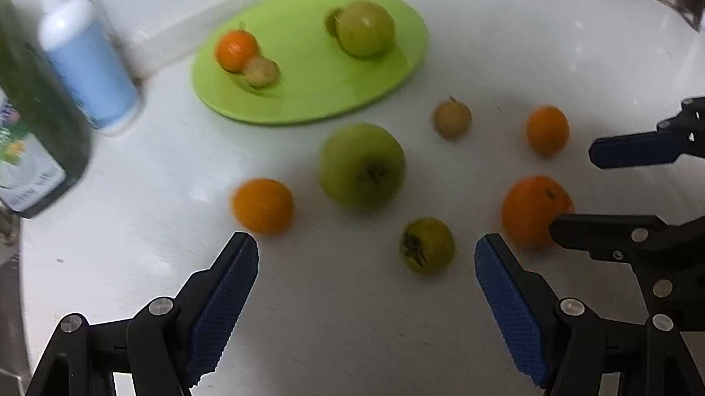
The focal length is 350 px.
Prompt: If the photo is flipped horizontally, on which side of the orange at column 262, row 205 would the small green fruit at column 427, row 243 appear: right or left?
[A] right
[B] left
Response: B

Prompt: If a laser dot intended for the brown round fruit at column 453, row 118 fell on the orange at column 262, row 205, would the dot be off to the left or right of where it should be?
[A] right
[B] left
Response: B

